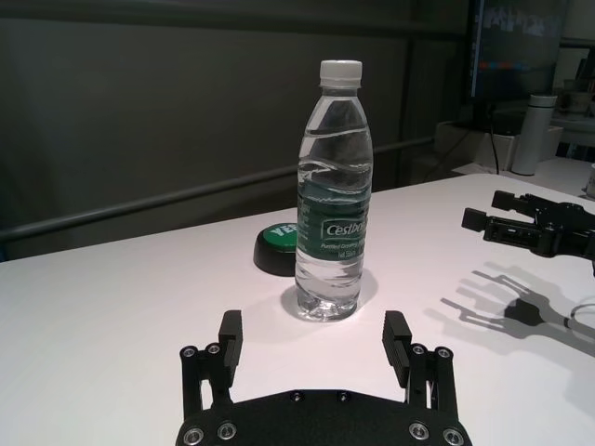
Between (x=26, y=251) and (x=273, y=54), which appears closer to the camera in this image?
(x=26, y=251)

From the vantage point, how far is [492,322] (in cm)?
34.5

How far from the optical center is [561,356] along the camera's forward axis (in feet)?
0.999

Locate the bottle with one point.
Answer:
(334, 195)

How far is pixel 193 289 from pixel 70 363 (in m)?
0.130

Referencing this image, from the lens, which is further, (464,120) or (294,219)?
(464,120)

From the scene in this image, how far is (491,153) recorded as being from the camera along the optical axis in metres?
1.007

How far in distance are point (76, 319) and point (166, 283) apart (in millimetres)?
91

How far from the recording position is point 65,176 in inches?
31.16

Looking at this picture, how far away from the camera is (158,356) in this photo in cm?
30.2

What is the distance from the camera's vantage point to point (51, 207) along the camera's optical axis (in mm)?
798

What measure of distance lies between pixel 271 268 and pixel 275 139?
2.342 feet

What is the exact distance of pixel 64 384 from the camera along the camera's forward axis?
10.79 inches

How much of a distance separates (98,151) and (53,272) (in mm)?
478

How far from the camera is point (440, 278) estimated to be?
1.369 ft

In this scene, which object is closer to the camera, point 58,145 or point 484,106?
point 58,145

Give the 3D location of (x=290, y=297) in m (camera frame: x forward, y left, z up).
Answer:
(0.380, 0.004, -0.079)

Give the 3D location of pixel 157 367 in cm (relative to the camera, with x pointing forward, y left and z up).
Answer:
(29.0, 11.0, -11.6)
